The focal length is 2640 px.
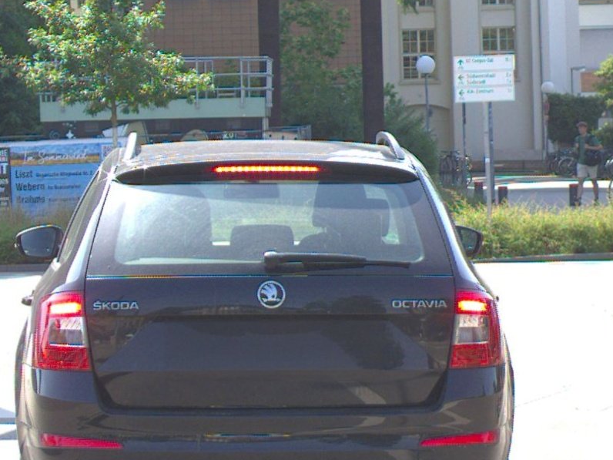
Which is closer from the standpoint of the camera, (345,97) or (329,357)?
(329,357)

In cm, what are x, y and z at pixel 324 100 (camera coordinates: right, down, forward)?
(45, -325, 6648)

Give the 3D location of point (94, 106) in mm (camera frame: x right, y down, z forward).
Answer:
(-4468, -2573, 55519)

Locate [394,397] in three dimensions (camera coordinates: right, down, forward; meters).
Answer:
(0.28, 0.54, 8.51)

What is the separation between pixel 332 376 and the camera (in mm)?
8527

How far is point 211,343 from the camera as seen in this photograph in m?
8.17

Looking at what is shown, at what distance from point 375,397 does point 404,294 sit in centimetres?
35

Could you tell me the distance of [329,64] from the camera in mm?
66909

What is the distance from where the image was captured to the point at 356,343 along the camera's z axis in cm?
851

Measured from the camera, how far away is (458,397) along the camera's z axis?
8593 millimetres

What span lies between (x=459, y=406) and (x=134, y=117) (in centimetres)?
3686

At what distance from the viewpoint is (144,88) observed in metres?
44.8

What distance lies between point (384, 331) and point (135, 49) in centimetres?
3653

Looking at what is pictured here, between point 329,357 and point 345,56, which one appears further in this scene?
point 345,56

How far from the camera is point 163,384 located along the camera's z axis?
859cm

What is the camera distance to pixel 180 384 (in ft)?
28.0

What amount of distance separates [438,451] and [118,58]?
1441 inches

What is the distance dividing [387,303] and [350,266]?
168 mm

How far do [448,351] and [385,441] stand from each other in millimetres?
352

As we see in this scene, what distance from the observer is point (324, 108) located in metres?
64.9
